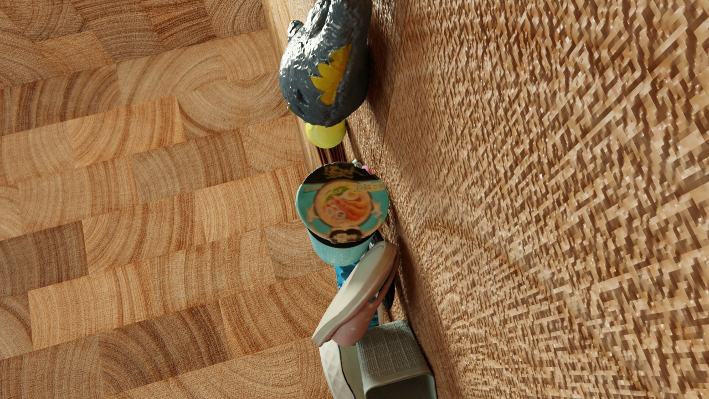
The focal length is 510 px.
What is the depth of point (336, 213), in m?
0.601
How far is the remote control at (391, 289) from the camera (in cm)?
74.0
